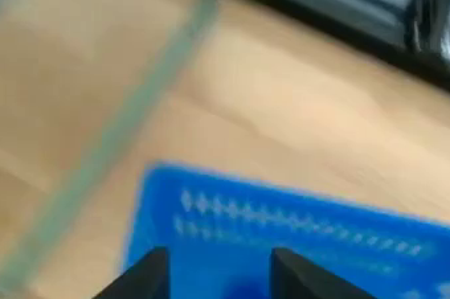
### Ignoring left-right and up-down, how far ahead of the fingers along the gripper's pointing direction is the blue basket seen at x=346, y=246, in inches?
3.6 inches

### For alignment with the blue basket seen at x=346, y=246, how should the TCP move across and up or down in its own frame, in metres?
Right: 0.068 metres, down: 0.042 metres

